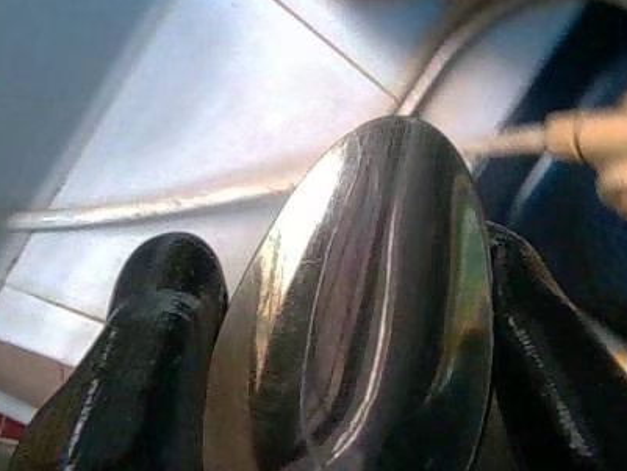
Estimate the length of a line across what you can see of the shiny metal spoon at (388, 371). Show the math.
True size ≈ 3.4 cm
Edge pixels: (211, 362), (488, 377)
Apparent size = √((488 − 211)² + (377 − 362)²) = 277 px
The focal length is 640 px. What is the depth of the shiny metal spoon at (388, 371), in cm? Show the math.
Distance = focal length × true size ÷ apparent size = 640 × 3.4 ÷ 277 = 7.9 cm
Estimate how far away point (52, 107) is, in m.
0.367
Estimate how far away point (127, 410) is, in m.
0.062
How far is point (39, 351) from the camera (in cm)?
42.1
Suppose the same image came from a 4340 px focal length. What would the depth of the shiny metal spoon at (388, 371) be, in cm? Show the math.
Distance = focal length × true size ÷ apparent size = 4340 × 3.4 ÷ 277 = 53.3 cm
